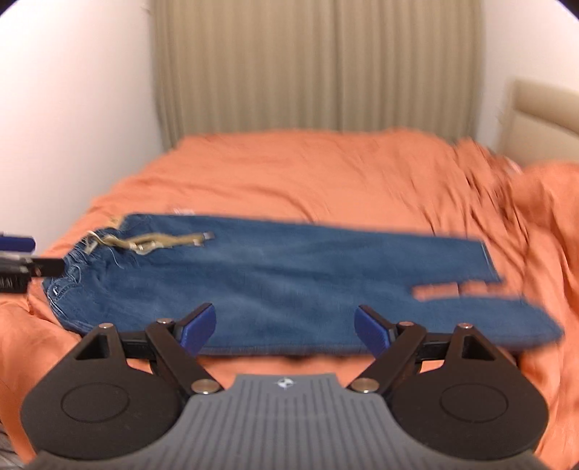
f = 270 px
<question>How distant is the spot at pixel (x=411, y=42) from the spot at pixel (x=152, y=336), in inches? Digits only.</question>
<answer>85.4</answer>
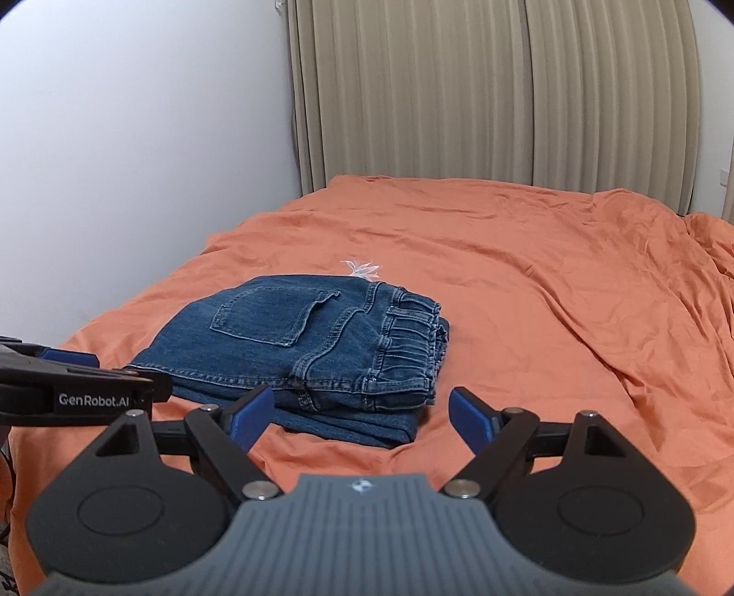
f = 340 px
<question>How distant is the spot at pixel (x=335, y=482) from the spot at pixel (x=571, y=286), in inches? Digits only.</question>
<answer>22.2</answer>
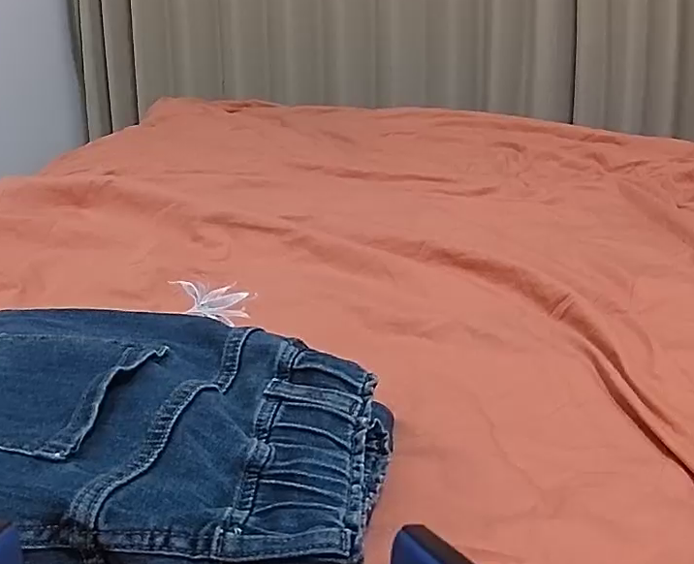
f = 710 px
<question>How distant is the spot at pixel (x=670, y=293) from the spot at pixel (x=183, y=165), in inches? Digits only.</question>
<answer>24.6</answer>
